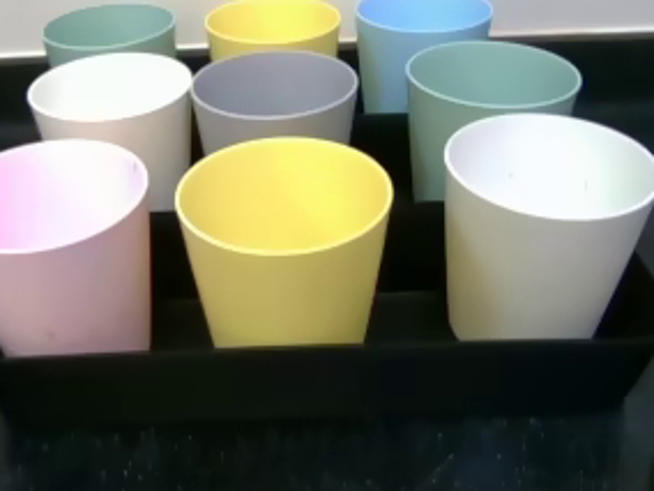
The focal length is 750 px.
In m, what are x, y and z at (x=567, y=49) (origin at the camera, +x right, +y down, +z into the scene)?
(0.150, -0.123, 0.481)

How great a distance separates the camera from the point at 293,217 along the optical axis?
295mm

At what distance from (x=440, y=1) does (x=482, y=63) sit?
0.278ft

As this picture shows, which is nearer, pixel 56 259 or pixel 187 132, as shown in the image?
pixel 56 259

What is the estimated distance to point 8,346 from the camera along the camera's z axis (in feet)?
0.849

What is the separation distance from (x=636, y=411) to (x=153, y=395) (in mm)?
182

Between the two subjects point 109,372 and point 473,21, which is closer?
point 109,372

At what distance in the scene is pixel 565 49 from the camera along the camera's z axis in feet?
1.579

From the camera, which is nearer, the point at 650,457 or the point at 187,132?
the point at 650,457

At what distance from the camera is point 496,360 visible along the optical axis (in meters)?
0.266

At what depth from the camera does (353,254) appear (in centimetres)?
24.5

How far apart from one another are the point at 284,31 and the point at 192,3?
0.076 meters

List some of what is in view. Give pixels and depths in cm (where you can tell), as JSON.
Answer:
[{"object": "pink cup", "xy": [49, 240]}, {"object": "black tray", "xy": [316, 379], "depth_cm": 26.7}, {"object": "yellow cup", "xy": [286, 238]}, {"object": "white cup", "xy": [549, 222], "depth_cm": 24.7}]

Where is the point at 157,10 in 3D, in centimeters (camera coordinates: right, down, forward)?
(-9.9, -13.7, 42.5)

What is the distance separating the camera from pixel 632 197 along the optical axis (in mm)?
272

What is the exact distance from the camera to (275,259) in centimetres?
23.5

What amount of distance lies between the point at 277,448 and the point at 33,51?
330 mm

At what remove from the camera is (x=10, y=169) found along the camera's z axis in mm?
267
